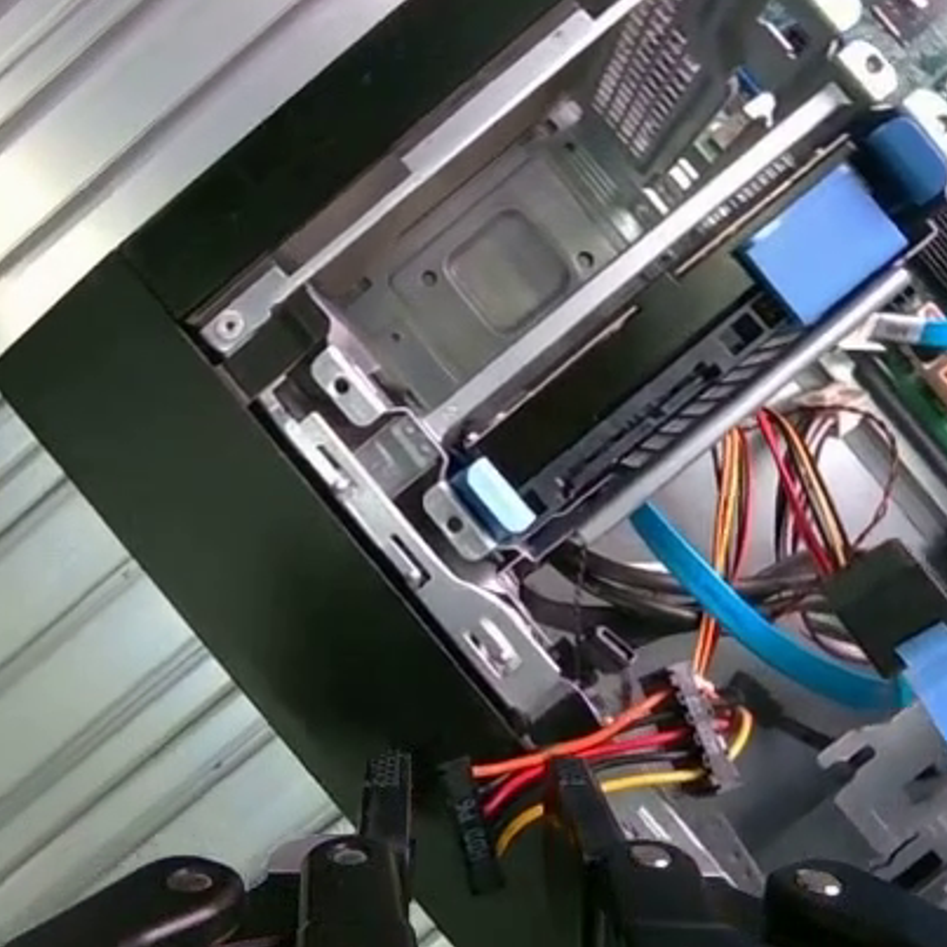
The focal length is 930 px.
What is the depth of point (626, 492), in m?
0.196
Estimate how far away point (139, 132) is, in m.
0.352
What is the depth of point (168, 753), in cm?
35.5
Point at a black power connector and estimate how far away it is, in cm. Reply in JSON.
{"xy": [468, 825], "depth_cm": 16.3}
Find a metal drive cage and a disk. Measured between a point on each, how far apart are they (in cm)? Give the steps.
Metal drive cage: pixel (492, 278), depth: about 34.0 cm
Disk: pixel (701, 386), depth: about 19.1 cm
Difference across the image: about 5.6 cm
Depth difference = 34.0 - 19.1 = 14.9 cm
Distance = sqrt(difference across the image^2 + depth difference^2) = sqrt(5.6^2 + 14.9^2) = 15.9 cm
